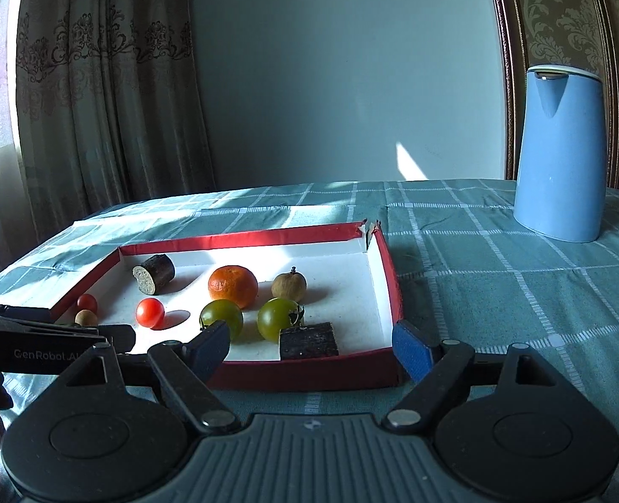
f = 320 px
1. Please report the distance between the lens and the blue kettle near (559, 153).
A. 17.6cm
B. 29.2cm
B. 29.2cm
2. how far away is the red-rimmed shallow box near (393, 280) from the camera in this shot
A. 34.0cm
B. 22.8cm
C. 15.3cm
B. 22.8cm
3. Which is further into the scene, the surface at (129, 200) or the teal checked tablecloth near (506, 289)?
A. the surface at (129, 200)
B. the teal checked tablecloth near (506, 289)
A. the surface at (129, 200)
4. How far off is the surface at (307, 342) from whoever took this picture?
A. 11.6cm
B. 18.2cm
B. 18.2cm
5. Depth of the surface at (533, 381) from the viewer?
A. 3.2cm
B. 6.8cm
B. 6.8cm
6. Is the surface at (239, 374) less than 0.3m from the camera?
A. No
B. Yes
B. Yes
